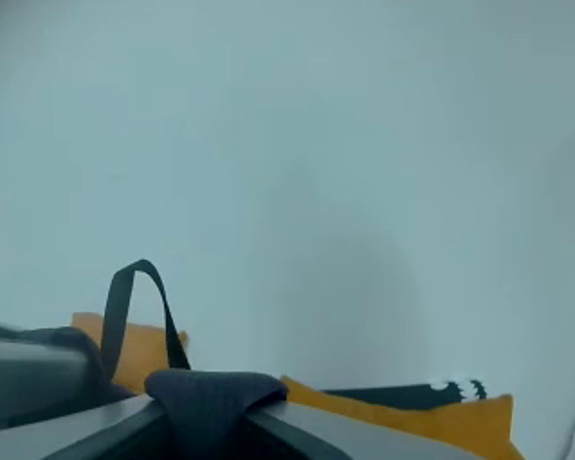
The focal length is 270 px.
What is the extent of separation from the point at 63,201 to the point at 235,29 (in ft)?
2.334

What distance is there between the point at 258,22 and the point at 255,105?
24.6 centimetres

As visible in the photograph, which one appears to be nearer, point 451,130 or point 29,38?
point 451,130

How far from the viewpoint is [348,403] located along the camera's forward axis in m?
0.490

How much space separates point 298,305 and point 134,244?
45.3 centimetres

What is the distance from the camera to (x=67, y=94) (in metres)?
0.663

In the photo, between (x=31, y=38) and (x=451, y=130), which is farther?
(x=31, y=38)

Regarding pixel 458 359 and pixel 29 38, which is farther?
pixel 29 38

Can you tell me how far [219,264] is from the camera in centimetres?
63.4

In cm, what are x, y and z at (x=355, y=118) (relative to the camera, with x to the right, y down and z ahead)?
(16.2, -25.3, 62.4)

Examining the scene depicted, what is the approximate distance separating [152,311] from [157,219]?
0.247 metres

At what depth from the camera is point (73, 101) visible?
2.172ft

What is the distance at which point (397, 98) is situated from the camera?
618mm

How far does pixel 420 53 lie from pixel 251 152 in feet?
1.601

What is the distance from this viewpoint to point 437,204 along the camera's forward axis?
2.011 ft

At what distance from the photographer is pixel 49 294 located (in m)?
0.654

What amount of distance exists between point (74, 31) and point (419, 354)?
1.446 metres

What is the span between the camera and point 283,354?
624 mm

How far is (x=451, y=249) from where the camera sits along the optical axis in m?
0.610

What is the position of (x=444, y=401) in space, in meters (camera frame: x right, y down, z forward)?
(0.377, 0.371, 0.544)

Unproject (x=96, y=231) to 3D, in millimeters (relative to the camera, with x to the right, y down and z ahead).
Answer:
(-537, -3, 650)
